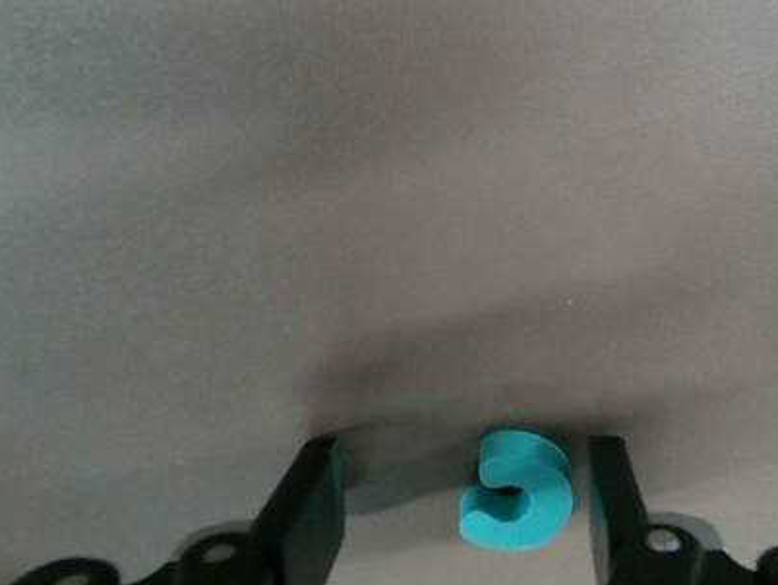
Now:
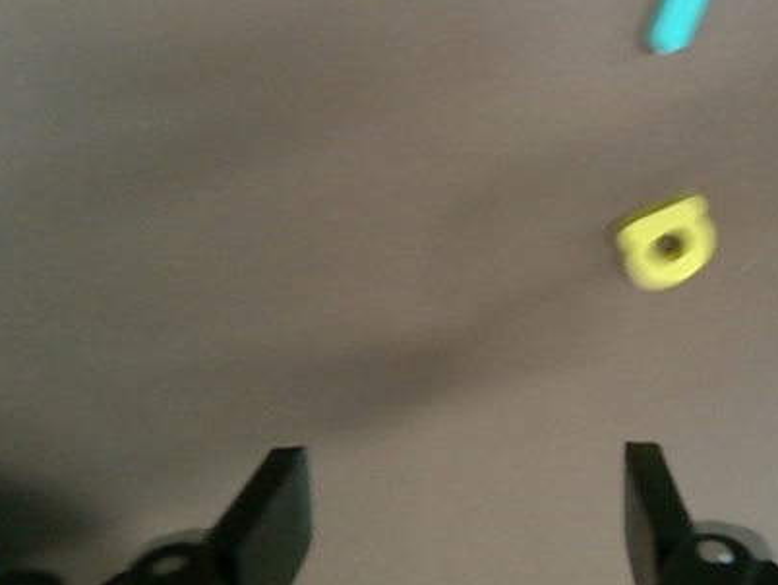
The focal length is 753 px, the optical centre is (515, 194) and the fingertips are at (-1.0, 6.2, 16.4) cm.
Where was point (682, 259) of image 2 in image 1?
out of view
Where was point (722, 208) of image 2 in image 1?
out of view
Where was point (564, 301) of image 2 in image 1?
[754, 483]
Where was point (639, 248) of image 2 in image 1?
out of view
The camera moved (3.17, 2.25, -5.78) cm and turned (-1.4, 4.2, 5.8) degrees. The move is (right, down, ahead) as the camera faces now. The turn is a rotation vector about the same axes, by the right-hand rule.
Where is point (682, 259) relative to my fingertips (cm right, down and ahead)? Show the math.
Same point in image 1: out of view, so can't triangulate
Depth ≈ 22.4 cm
Right of the camera = (x - centre x) * depth / focal length = (682 - 515) * 22.4 / 753 = 5.0 cm
Down from the camera = (y - centre y) * depth / focal length = (259 - 194) * 22.4 / 753 = 1.9 cm
Offset = (right, down, depth) - fingertips = (5.0, 1.9, 22.4) - (-1.0, 6.2, 16.4) = (6.0, -4.3, 6.0) cm
Would closing now pinch that exact spot? no
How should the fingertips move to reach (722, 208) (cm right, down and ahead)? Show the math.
Same point in image 1: out of view, so can't triangulate
Depth ≈ 22.7 cm
Right of the camera = (x - centre x) * depth / focal length = (722 - 515) * 22.7 / 753 = 6.2 cm
Down from the camera = (y - centre y) * depth / focal length = (208 - 194) * 22.7 / 753 = 0.4 cm
Offset = (right, down, depth) - fingertips = (6.2, 0.4, 22.7) - (-1.0, 6.2, 16.4) = (7.2, -5.8, 6.3) cm
Would closing now pinch that exact spot? no
